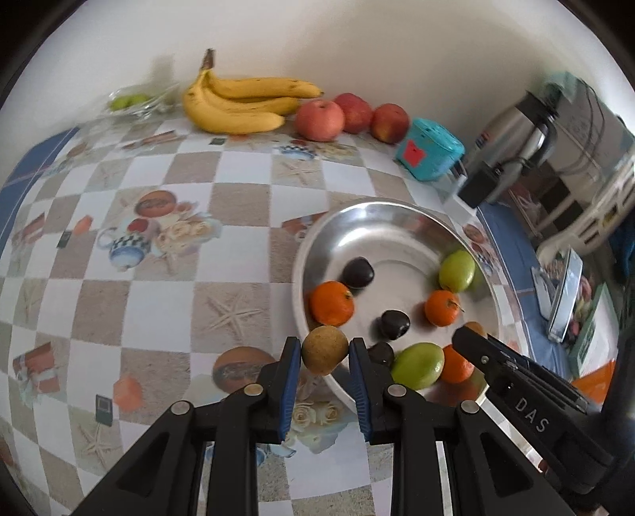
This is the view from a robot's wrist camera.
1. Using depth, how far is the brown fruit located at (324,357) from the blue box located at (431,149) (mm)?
approximately 338 mm
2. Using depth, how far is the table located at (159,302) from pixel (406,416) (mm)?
approximately 198 mm
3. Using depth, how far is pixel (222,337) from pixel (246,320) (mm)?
approximately 24 mm
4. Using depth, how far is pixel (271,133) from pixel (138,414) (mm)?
approximately 382 mm
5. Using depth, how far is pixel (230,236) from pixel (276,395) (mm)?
approximately 180 mm
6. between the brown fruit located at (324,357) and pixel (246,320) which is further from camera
pixel (246,320)
